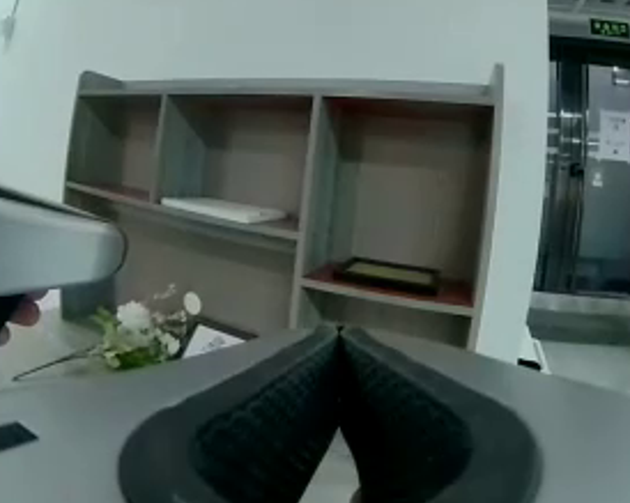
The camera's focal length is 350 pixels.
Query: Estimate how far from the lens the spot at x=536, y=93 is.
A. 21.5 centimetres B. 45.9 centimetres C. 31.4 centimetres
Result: B
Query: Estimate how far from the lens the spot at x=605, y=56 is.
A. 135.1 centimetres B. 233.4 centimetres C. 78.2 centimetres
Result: B
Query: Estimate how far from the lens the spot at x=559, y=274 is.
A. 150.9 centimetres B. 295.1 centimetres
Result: B
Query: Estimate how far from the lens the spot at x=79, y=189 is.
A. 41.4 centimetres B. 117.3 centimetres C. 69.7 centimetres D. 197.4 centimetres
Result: C
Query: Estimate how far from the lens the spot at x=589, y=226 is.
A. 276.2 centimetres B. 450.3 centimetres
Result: A
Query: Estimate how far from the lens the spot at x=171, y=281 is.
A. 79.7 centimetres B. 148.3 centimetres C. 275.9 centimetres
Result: A
